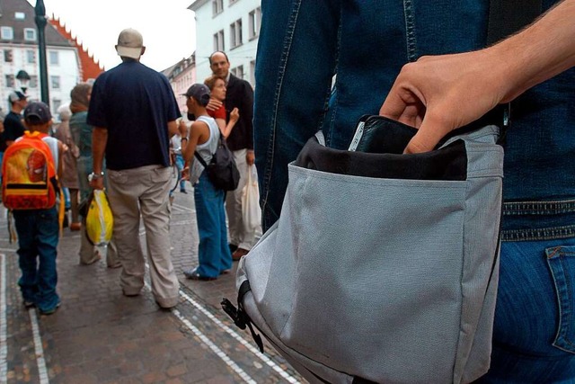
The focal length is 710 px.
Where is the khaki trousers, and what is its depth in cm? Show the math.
Location: (156, 225)
Opposite edges: (135, 169), (160, 306)
Apparent span = sqrt((160 - 135)^2 + (306 - 169)^2) = 139 px
Actual span ≈ 93.6 cm
Depth = focal length * actual span / apparent span = 710 * 93.6 / 139 = 478.1 cm
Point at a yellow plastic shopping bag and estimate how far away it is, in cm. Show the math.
Location: (99, 218)
Opposite edges: (99, 190), (100, 245)
Apparent span = sqrt((100 - 99)^2 + (245 - 190)^2) = 55 px
Actual span ≈ 37.3 cm
Depth = focal length * actual span / apparent span = 710 * 37.3 / 55 = 481.5 cm
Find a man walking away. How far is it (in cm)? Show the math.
Location: (136, 164)
Opposite edges: (125, 31), (163, 307)
Apparent span = sqrt((163 - 125)^2 + (307 - 31)^2) = 279 px
Actual span ≈ 184.7 cm
Depth = focal length * actual span / apparent span = 710 * 184.7 / 279 = 470.0 cm
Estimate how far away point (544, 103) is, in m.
2.278
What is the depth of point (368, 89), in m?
2.331
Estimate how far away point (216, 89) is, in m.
5.701
